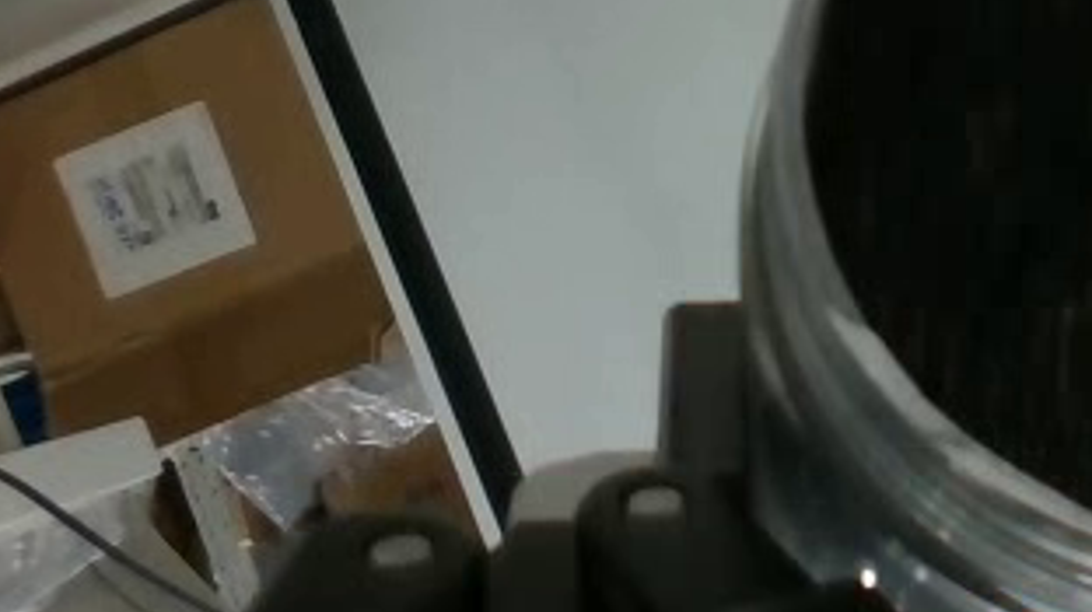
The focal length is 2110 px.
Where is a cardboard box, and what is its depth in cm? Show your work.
Location: (155, 194)
Endpoints: (97, 59), (240, 409)
Apparent span = √((240 - 97)² + (409 - 59)²) = 378 px
True span ≈ 22.8 cm
Distance = focal length × true span / apparent span = 2110 × 22.8 / 378 = 127.3 cm
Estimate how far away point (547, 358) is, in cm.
93.4
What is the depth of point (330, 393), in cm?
128.9
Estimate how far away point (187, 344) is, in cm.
128.4
